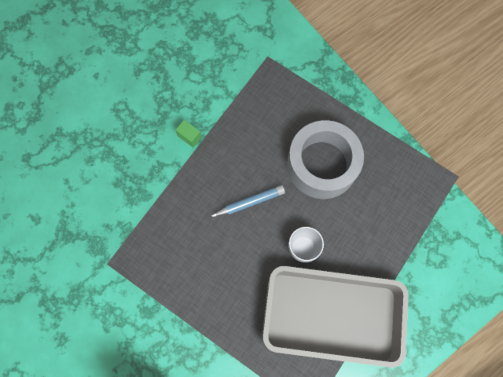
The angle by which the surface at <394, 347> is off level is 89 degrees.
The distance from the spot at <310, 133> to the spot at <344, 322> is 28.1 centimetres.
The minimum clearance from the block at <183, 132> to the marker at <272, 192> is 11.0 centimetres.
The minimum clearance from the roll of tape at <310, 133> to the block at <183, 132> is 14.0 centimetres.
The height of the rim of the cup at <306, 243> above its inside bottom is 4.0 centimetres.
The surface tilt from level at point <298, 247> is 0 degrees.
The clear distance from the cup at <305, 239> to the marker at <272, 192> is 6.7 centimetres.
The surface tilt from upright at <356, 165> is 89 degrees.
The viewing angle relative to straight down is 16 degrees.
